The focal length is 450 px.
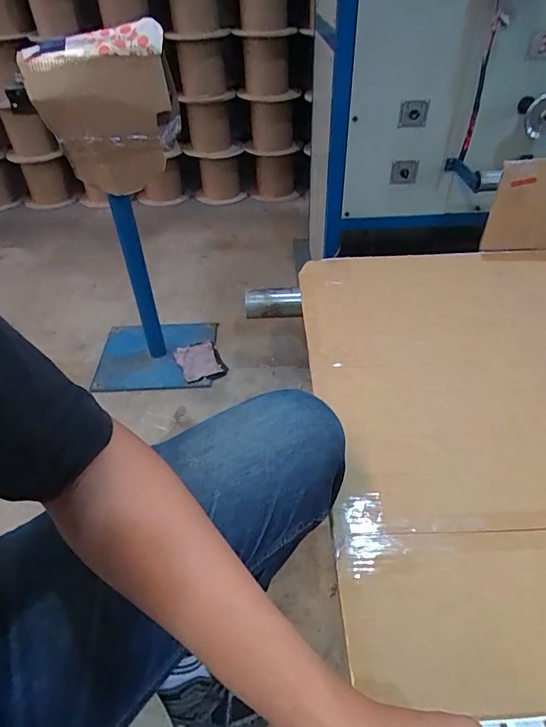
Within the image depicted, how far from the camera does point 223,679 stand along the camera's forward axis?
12.40 inches

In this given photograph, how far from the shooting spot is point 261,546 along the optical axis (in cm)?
43.7

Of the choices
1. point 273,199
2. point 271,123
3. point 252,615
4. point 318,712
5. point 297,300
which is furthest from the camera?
point 273,199

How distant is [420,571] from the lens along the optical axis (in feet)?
1.57

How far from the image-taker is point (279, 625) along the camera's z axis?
12.52 inches

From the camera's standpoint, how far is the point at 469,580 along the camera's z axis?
1.533ft

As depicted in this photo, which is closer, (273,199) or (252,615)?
(252,615)

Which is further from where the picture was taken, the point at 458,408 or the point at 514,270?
the point at 514,270

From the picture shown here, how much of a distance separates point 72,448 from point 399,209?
173.6cm

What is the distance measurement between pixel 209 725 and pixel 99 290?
1.87 meters

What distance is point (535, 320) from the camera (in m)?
0.75

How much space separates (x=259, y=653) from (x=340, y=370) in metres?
0.44

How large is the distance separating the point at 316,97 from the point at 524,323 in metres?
1.82

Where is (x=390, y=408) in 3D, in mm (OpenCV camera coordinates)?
(166, 63, 644)

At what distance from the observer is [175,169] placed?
8.797 ft

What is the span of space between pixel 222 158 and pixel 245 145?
0.15 metres

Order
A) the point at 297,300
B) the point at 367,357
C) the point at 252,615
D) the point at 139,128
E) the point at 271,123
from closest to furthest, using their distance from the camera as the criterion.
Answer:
1. the point at 252,615
2. the point at 367,357
3. the point at 139,128
4. the point at 297,300
5. the point at 271,123

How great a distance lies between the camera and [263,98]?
2.32 metres

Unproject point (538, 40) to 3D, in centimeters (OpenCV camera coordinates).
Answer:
(73.9, -90.0, 124.1)

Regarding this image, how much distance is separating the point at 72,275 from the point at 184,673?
2058mm

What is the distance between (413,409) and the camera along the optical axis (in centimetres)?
64.0

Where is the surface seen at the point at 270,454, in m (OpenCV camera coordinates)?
(-0.002, 0.089, 0.446)

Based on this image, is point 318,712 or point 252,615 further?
point 252,615
